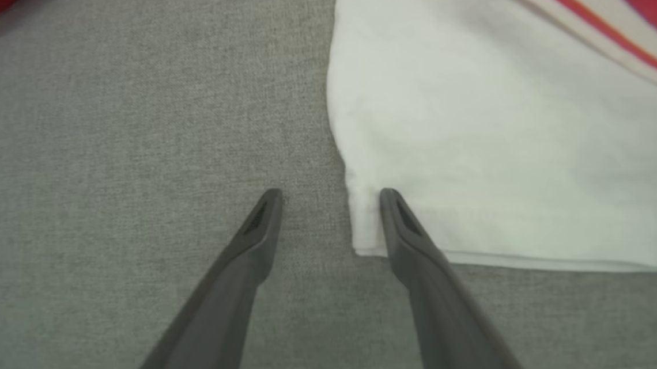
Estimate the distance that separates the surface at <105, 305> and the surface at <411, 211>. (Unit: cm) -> 12.7 centimetres.
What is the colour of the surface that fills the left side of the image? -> The surface is grey.
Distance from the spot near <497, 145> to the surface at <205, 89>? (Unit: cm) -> 11.3 centimetres.
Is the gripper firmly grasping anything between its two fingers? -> No, the fingers are apart and nothing is clamped between them, although the right fingertip is at the edge of a piece of white fabric.
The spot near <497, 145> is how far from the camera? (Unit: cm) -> 9.9 centimetres.
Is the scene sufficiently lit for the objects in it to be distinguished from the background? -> Yes
